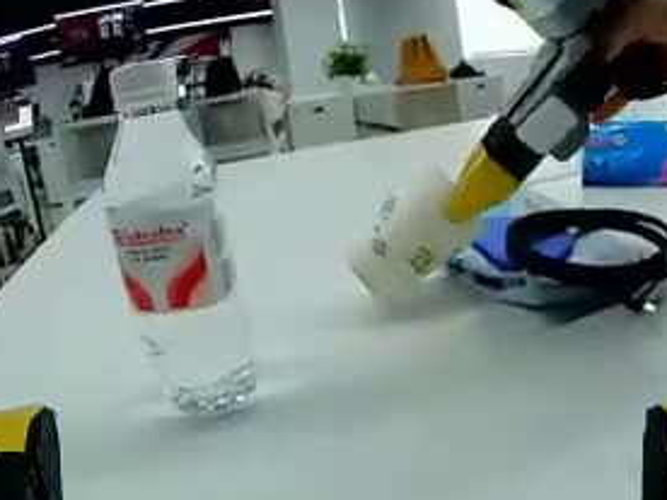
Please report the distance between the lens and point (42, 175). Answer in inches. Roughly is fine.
about 132 in

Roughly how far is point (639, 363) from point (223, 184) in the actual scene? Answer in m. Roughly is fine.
about 0.75 m

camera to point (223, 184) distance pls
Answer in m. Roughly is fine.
about 0.87 m

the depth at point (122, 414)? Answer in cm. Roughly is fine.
about 27 cm

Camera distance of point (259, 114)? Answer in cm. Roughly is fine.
about 313 cm

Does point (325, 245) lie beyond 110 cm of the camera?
no

